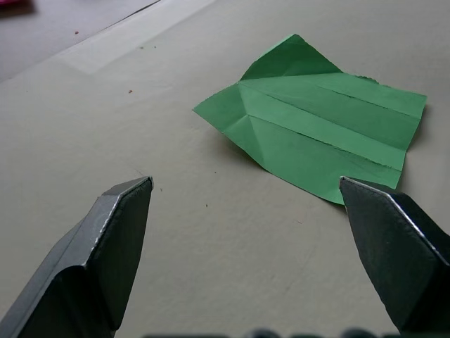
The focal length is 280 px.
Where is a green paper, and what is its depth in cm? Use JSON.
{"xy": [316, 123], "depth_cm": 22.2}
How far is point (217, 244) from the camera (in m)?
0.168
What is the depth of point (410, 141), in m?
0.212
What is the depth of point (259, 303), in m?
0.149
